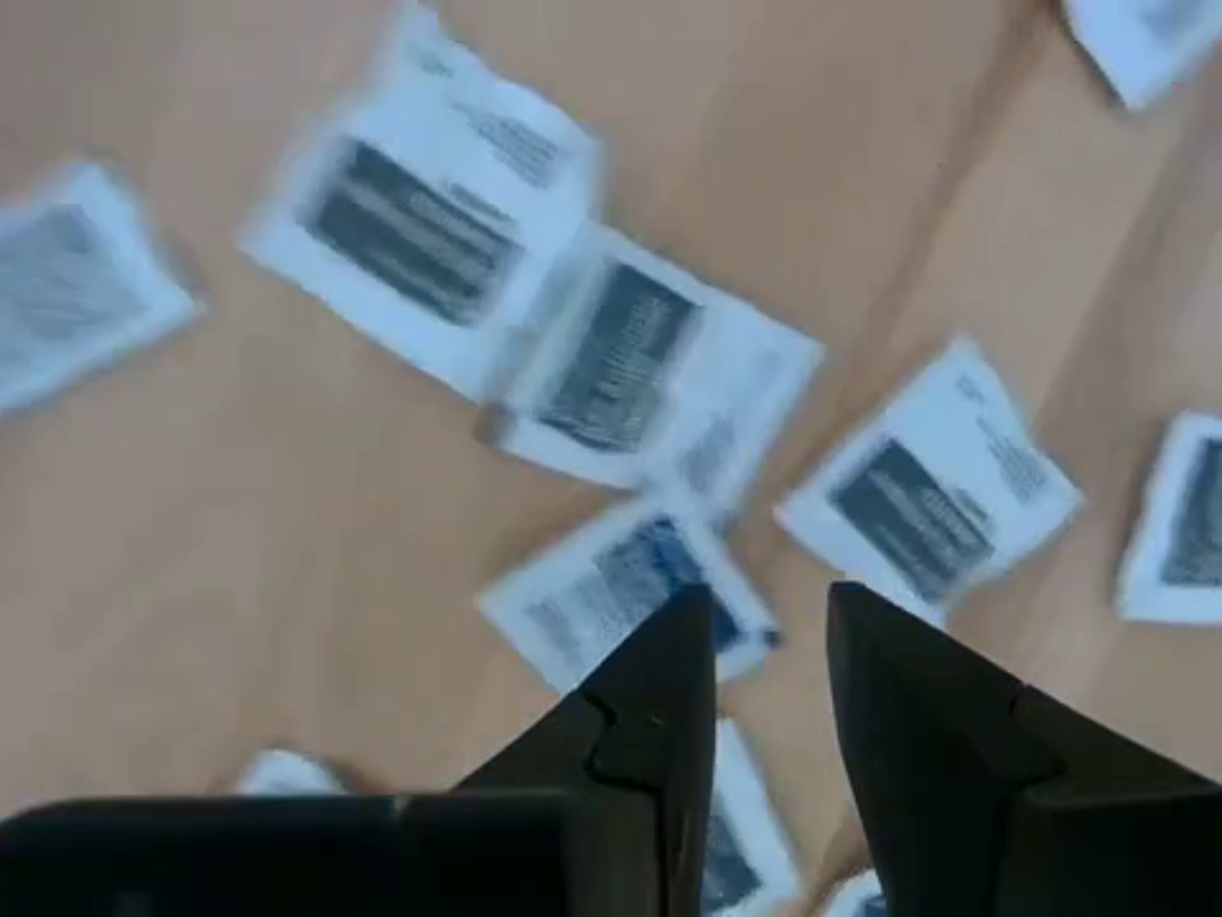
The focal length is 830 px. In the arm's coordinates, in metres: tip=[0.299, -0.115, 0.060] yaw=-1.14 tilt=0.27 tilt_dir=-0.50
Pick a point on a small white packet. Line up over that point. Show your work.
Small white packet: at (16, 301)
Where the gripper would land: (671, 499)
Gap right in the picture: about -0.119 m
Gap up in the picture: about 0.043 m
Picture right, in the arm's axes = (cos(yaw), sin(yaw)) = (cos(-1.14), sin(-1.14)) = (0.418, -0.909)
Picture up, in the arm's axes = (-sin(yaw), cos(yaw)) = (0.909, 0.418)
Move = gap right * picture right + gap up * picture up = -0.119 * (0.418, -0.909) + 0.043 * (0.909, 0.418) = (-0.011, 0.126) m
Target = tip + move = (0.299, -0.115) + (-0.011, 0.126) = (0.288, 0.011) m
Distance to move = sqrt((-0.011)^2 + 0.126^2) = 0.126 m
Lined up before the move (within 0.02 m)? 0.126 >= 0.02, so no
